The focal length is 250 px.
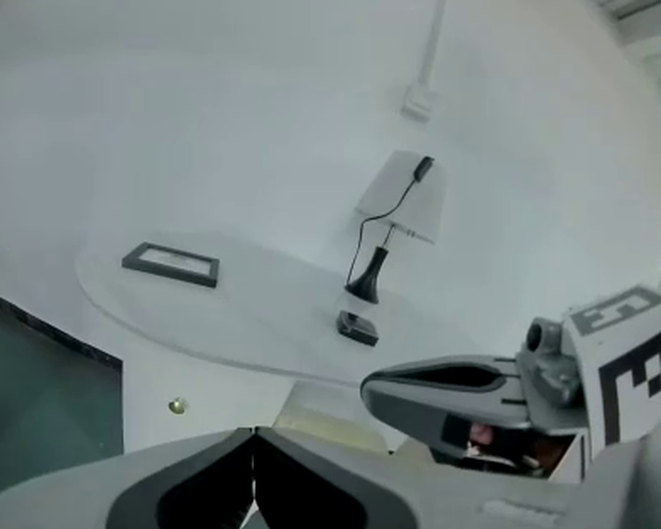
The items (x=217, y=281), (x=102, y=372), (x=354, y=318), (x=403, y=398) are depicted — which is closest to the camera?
(x=403, y=398)

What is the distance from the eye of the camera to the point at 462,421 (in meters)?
0.117

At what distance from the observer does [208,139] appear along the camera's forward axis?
0.687 metres

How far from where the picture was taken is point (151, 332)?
0.210 m

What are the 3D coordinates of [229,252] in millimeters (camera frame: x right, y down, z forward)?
(-236, -33, 571)

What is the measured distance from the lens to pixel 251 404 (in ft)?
1.199

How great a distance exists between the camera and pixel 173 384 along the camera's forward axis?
0.298 metres

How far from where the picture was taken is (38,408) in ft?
1.436

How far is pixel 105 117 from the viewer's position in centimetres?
61.0

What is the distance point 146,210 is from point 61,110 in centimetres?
57.8

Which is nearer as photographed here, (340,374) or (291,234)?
(340,374)

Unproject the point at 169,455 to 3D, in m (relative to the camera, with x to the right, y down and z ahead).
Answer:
(-0.050, 0.064, 0.058)

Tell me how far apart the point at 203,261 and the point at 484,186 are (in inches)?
33.97

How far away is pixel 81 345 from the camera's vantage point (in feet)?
2.468

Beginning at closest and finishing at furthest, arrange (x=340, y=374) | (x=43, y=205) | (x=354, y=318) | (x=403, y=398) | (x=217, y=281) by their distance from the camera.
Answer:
(x=403, y=398), (x=340, y=374), (x=217, y=281), (x=354, y=318), (x=43, y=205)

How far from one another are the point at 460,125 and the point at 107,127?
3.749 feet

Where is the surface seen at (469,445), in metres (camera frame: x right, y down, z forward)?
(0.082, 0.094, 0.118)

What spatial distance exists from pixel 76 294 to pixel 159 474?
1.176 m

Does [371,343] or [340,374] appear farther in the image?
[371,343]

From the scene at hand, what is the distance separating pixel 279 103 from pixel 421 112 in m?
0.416

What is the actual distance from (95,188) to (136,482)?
1032 millimetres

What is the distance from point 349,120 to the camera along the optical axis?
72.9cm

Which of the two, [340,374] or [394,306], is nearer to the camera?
[340,374]
